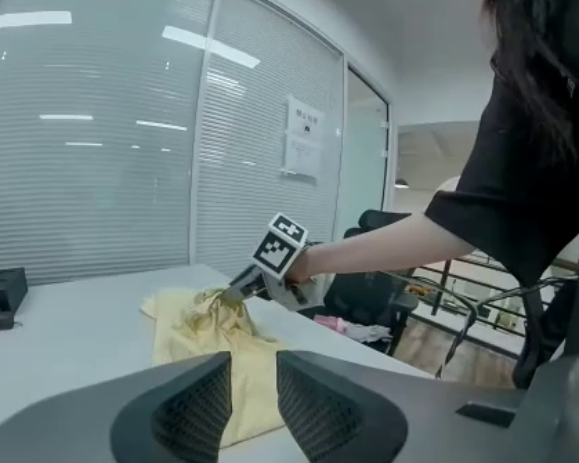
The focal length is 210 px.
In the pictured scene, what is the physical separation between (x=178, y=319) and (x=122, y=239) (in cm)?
53.6

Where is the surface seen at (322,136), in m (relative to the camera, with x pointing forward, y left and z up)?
(1.389, -0.236, 0.648)

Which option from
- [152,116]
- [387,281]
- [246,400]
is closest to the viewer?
[246,400]

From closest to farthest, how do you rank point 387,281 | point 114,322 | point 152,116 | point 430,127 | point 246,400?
point 246,400 → point 114,322 → point 152,116 → point 387,281 → point 430,127

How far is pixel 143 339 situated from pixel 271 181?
3.219 ft

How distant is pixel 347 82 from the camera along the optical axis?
1522 mm

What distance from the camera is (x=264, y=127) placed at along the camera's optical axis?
3.501 feet

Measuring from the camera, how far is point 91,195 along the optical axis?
0.567 meters

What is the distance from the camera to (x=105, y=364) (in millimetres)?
226

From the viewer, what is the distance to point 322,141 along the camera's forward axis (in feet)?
4.573

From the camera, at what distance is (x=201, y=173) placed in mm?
867

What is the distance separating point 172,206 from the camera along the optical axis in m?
0.797

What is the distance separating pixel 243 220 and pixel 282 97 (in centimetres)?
75.5

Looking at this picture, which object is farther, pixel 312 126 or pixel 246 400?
pixel 312 126

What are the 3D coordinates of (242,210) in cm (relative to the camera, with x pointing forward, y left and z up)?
(104.3, 23.7, 10.8)

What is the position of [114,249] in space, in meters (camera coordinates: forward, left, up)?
(0.643, 0.685, -0.058)

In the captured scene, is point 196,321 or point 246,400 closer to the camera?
point 246,400

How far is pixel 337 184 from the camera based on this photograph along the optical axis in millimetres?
1573

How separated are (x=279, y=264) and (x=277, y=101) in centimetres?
110.8

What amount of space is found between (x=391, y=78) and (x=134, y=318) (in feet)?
9.851

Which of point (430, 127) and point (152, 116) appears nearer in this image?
point (152, 116)

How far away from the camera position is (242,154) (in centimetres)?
99.9

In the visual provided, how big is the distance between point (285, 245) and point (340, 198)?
1376 mm
